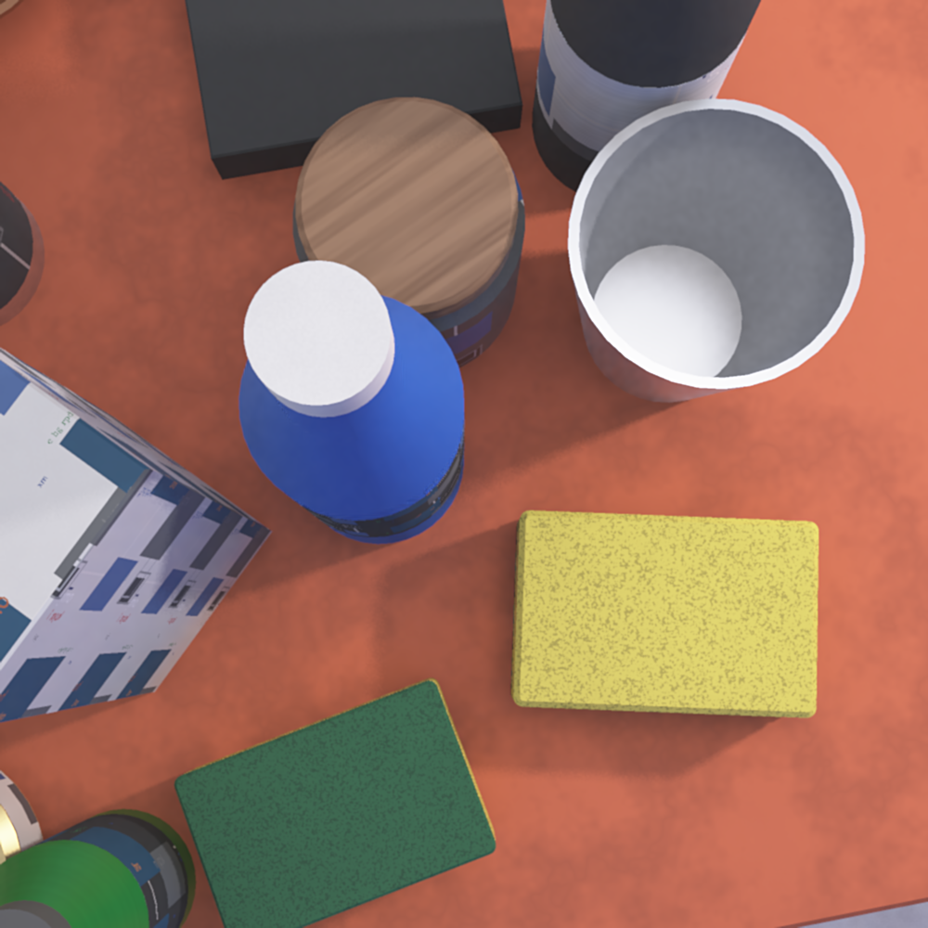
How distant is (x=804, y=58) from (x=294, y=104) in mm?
188

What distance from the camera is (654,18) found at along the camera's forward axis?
39.5cm

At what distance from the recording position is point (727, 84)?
0.55 meters

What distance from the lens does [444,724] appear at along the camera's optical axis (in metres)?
0.49

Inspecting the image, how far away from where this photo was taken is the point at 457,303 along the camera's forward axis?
17.38 inches

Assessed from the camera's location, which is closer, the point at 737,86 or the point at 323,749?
the point at 323,749

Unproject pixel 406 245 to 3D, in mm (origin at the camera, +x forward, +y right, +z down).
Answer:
(440, -17, -64)

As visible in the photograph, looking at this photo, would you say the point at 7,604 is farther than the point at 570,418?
No

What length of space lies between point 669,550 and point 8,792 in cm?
23.7

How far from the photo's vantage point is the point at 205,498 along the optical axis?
396 millimetres

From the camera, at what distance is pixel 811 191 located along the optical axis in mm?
450

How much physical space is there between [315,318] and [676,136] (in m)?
0.19

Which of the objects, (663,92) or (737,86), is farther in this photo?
(737,86)

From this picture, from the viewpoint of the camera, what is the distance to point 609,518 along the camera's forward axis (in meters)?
0.50

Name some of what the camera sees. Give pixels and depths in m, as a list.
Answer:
- bottle (352, 404): 0.313 m
- jar (418, 214): 0.441 m

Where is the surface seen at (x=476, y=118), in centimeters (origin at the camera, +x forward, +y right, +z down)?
(52.8, 0.4, -12.2)

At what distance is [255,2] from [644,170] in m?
0.16

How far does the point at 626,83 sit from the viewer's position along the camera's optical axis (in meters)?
0.43
